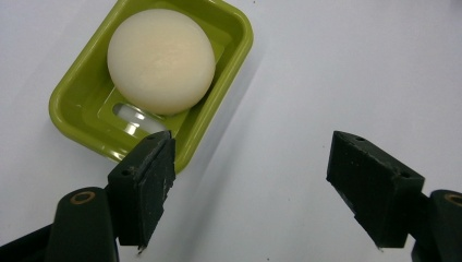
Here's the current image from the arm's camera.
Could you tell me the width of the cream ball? Around 6.4 cm across.
